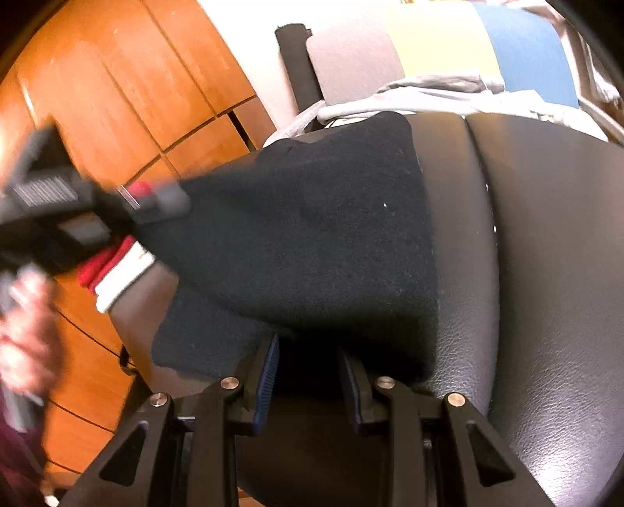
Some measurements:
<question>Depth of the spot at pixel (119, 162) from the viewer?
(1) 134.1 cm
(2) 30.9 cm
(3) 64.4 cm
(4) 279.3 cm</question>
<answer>(3)</answer>
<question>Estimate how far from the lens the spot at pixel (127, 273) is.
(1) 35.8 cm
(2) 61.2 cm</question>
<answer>(1)</answer>
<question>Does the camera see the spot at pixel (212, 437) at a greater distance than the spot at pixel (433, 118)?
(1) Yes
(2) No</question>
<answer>(2)</answer>
